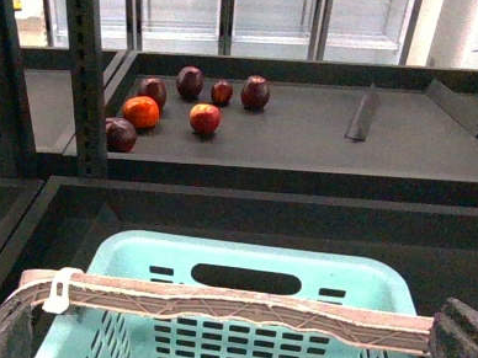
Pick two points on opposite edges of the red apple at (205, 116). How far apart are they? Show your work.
Physical size ≈ 7.6 cm
Opposite edges: (199, 134), (209, 105)
Size in the image = sqrt((209 - 199)^2 + (134 - 105)^2) = 31 px
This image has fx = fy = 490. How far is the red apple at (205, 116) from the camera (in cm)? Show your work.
Depth = focal length * physical size / size in the image = 490 * 7.6 / 31 = 120.1 cm
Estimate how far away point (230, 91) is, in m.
1.425
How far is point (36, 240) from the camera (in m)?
0.725
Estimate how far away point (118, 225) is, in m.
0.839
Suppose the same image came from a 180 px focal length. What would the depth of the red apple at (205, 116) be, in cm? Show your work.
Depth = focal length * physical size / size in the image = 180 * 7.6 / 31 = 44.1 cm
